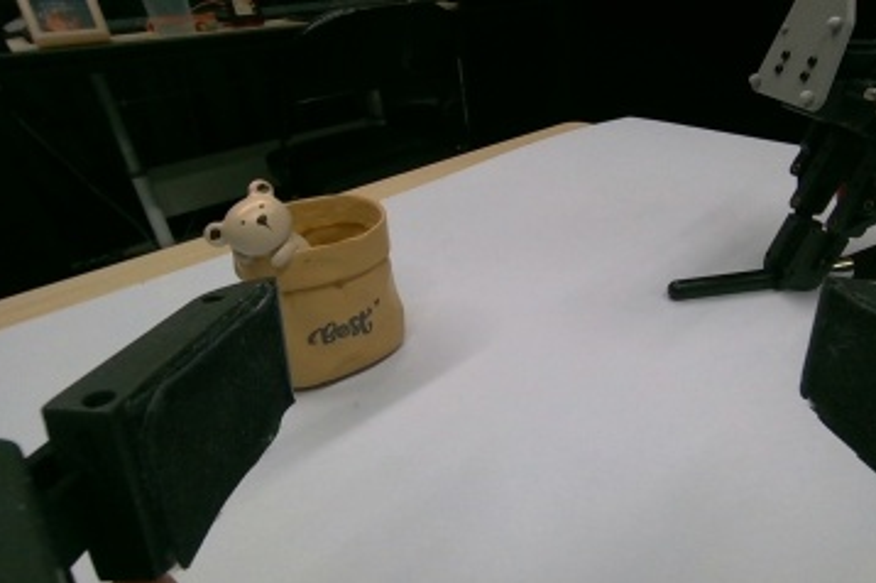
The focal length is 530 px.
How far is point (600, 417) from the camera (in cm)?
25.0
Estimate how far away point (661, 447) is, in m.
0.233
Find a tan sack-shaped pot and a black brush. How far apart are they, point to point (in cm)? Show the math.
Tan sack-shaped pot: at (341, 300), depth ≈ 25.6 cm
Black brush: at (869, 263), depth ≈ 35.3 cm
Offset in the image plane ≈ 32.4 cm
Depth offset = 35.3 - 25.6 = 9.7 cm
Straight-line distance = √(offset in the image plane² + depth offset²) = √(32.4² + 9.7²) = 33.8 cm
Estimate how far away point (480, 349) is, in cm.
29.9
